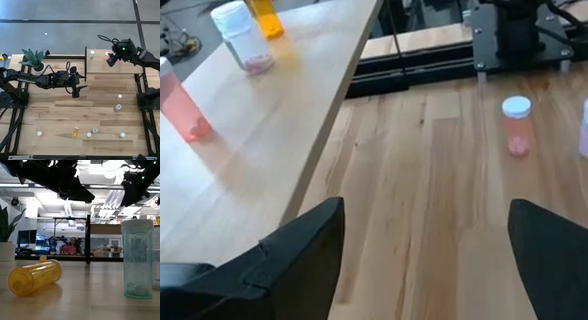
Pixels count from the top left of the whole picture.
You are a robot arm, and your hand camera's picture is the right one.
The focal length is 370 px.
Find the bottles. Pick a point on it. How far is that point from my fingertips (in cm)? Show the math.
Where the fingertips would meet: pixel (434, 217), depth ≈ 11.0 cm
Bottles: pixel (518, 125), depth ≈ 36.4 cm
Forward = object depth - fingertip depth = 36.4 - 11.0 = 25.4 cm
Right of the fingertips ≈ 10.6 cm
Down from the fingertips ≈ -4.6 cm
Straight-line distance = √(forward² + right² + down²) = √(25.4² + 10.6² + (-4.6)²) = 27.9 cm
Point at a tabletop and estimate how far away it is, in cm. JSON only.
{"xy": [490, 228], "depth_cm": 33.1}
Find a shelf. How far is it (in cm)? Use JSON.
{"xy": [250, 116], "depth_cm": 29.1}
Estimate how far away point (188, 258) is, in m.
0.193
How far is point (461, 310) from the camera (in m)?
0.284
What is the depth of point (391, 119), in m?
0.495
